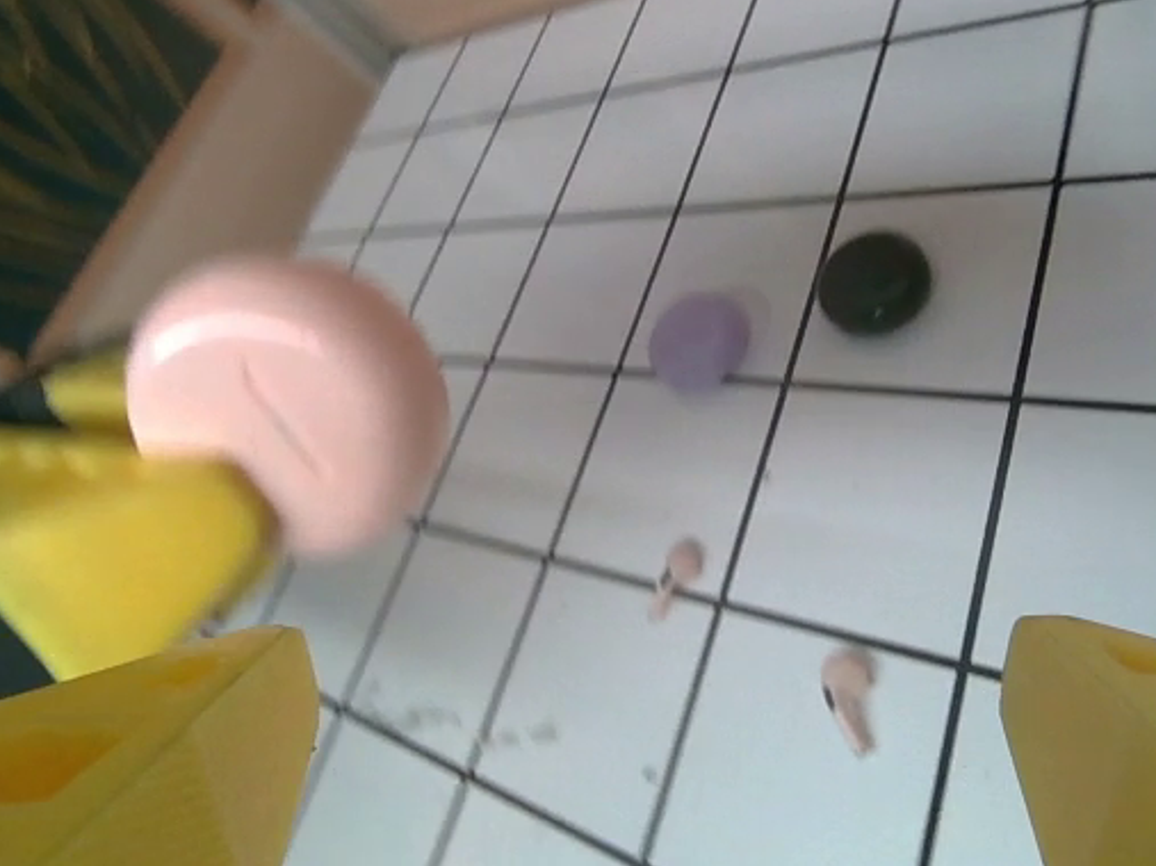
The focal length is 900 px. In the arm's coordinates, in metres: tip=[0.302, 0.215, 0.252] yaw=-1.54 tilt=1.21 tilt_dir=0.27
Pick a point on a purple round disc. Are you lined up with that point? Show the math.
Purple round disc: pixel (701, 340)
Going straight down, the gripper lands: below the picture
Error right in the picture ~ -0.106 m
Error up in the picture ~ 0.229 m
Picture right, in the arm's axes = (cos(yaw), sin(yaw)) = (cos(-1.54), sin(-1.54)) = (0.031, -1.000)
Picture up, in the arm's axes = (-sin(yaw), cos(yaw)) = (1.000, 0.031)
Move = error right * picture right + error up * picture up = -0.106 * (0.031, -1.000) + 0.229 * (1.000, 0.031) = (0.226, 0.113) m
Goal = tip + move = (0.302, 0.215) + (0.226, 0.113) = (0.528, 0.328) m
Distance to move = sqrt(0.226**2 + 0.113**2) = 0.253 m
Lined up (within 0.02 m)? 0.253 >= 0.02, so no
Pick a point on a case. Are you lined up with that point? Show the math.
Case: pixel (286, 399)
Going straight down, the gripper lands: below the picture
Error right in the picture ~ -0.048 m
Error up in the picture ~ 0.040 m
Picture right, in the arm's axes = (cos(yaw), sin(yaw)) = (cos(-1.54), sin(-1.54)) = (0.031, -1.000)
Picture up, in the arm's axes = (-sin(yaw), cos(yaw)) = (1.000, 0.031)
Move = error right * picture right + error up * picture up = -0.048 * (0.031, -1.000) + 0.040 * (1.000, 0.031) = (0.039, 0.049) m
Goal = tip + move = (0.302, 0.215) + (0.039, 0.049) = (0.341, 0.264) m
Distance to move = sqrt(0.039**2 + 0.049**2) = 0.063 m
Lined up (within 0.02 m)? 0.063 >= 0.02, so no
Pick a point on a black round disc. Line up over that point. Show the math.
Black round disc: pixel (872, 286)
Going straight down, the gripper lands: below the picture
Error right in the picture ~ -0.023 m
Error up in the picture ~ 0.221 m
Picture right, in the arm's axes = (cos(yaw), sin(yaw)) = (cos(-1.54), sin(-1.54)) = (0.031, -1.000)
Picture up, in the arm's axes = (-sin(yaw), cos(yaw)) = (1.000, 0.031)
Move = error right * picture right + error up * picture up = -0.023 * (0.031, -1.000) + 0.221 * (1.000, 0.031) = (0.220, 0.030) m
Goal = tip + move = (0.302, 0.215) + (0.220, 0.030) = (0.522, 0.245) m
Distance to move = sqrt(0.220**2 + 0.030**2) = 0.222 m
Lined up before the move (within 0.02 m)? 0.222 >= 0.02, so no
